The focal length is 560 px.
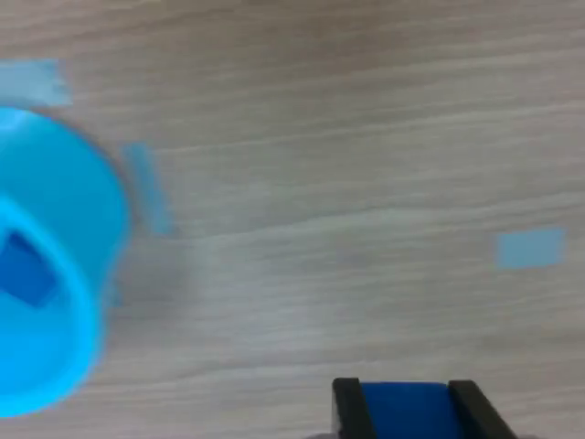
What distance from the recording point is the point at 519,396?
292 millimetres

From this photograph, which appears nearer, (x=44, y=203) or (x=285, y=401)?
(x=44, y=203)

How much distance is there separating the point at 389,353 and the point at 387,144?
11.2 cm

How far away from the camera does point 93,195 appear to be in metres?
0.207

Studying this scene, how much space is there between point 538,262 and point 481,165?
0.188 ft

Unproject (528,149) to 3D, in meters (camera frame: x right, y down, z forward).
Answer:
(0.095, -0.029, 0.226)

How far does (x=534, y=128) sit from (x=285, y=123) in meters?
0.098

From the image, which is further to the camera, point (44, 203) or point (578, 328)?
point (578, 328)

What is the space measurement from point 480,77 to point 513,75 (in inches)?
0.48

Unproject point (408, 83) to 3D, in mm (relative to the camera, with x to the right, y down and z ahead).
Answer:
(44, -52, 213)

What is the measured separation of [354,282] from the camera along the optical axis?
0.848 ft

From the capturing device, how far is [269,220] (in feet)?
0.799

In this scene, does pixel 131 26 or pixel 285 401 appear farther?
pixel 285 401

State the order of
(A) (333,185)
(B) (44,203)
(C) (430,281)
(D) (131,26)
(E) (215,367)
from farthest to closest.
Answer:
(E) (215,367) → (C) (430,281) → (A) (333,185) → (D) (131,26) → (B) (44,203)

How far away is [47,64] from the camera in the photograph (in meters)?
0.212

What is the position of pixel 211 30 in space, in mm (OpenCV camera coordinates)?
(-29, -69, 205)

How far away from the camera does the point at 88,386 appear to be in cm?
29.3

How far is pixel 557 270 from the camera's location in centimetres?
25.3

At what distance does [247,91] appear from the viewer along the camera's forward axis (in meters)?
0.216

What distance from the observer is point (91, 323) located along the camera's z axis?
17.8 centimetres

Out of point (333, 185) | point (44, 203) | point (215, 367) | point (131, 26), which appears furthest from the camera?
point (215, 367)

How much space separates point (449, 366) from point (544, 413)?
6.3cm

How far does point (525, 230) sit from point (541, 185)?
22 mm
